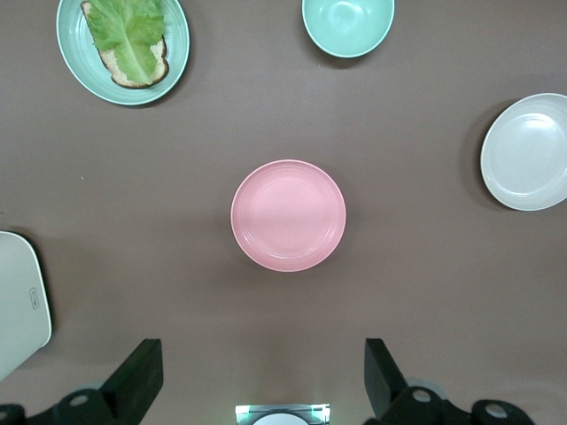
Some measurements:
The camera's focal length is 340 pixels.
Give your best guess for how wide the pink plate at pixel [288, 216] is. Answer in centimeters. Leave out the unit.
19.8
What's the camera's distance to the pink plate at pixel [288, 216] in centimeters? Leave out the unit.
61.2
what is distance of the beige plate at pixel [528, 153] to the camera
Answer in centimeters. Leave out the unit.
58.8
